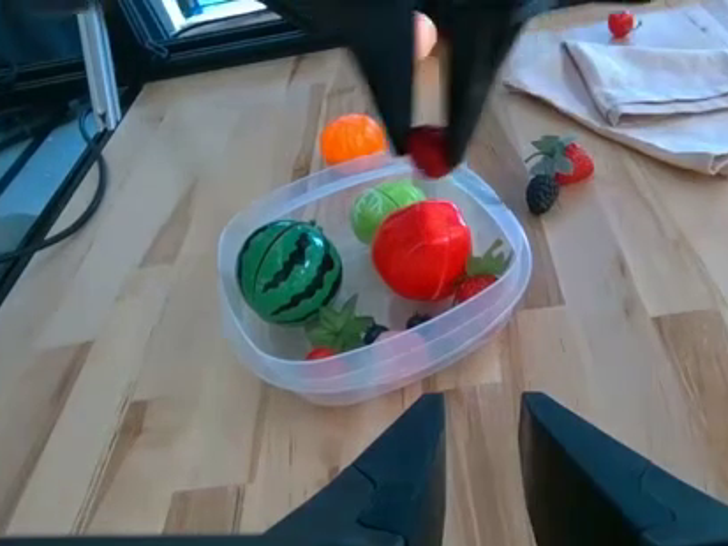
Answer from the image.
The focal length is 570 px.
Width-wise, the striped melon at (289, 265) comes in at 55 mm.
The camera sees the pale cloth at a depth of 441 mm.
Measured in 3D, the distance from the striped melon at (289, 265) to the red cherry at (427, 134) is 103 mm.
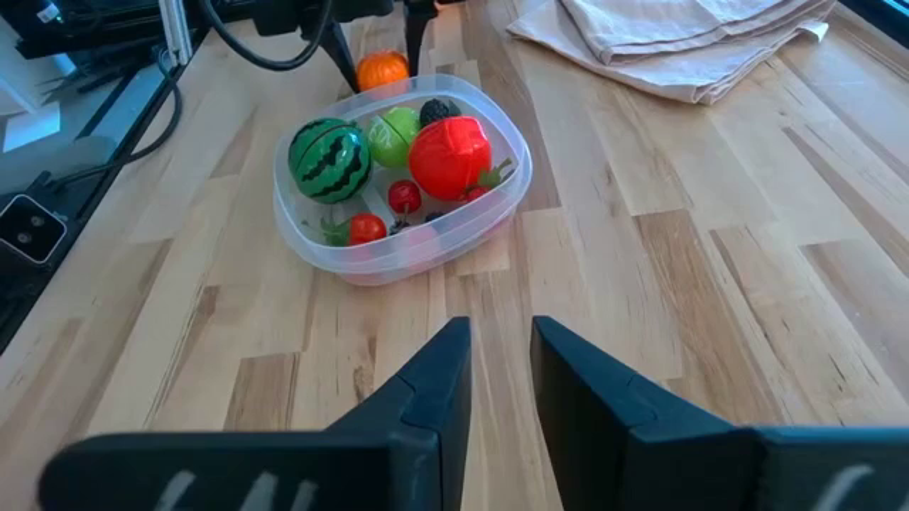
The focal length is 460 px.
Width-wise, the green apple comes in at 32 mm.
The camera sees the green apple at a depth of 317 mm.
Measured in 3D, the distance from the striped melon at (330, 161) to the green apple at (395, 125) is 52 mm.
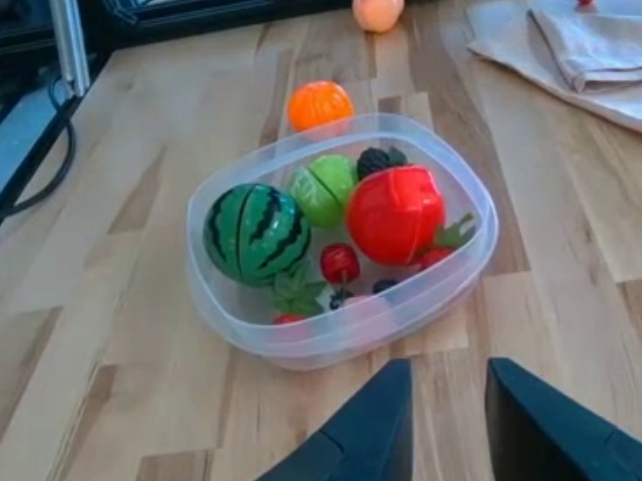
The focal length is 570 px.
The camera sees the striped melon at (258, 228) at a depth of 303 mm.
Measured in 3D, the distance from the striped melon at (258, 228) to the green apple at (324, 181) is 50 mm.
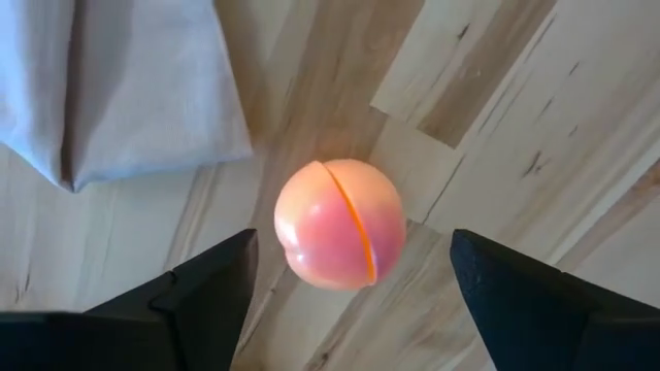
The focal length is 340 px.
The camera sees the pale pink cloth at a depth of 132 mm.
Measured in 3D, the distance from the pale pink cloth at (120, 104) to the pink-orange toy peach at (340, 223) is 100 mm.
